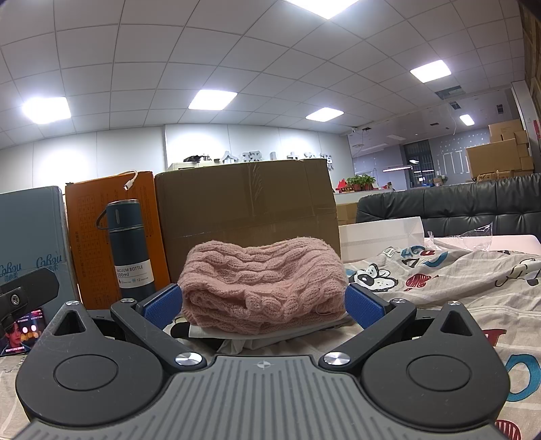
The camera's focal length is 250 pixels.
Question: Quick one: depth of the point at (91, 107)? (Unit: metres)
Answer: 2.48 m or so.

Question: Could you tell me how far apart the point at (142, 275) and the point at (97, 187) really are? (Unit: metres)
Answer: Best guess: 0.19 m.

Question: From where the camera stands, is the point at (359, 102) or the point at (142, 275) closer?
Answer: The point at (142, 275), it seems.

Question: Estimate depth: the point at (104, 265). (Unit: metres)
Answer: That's 0.41 m.

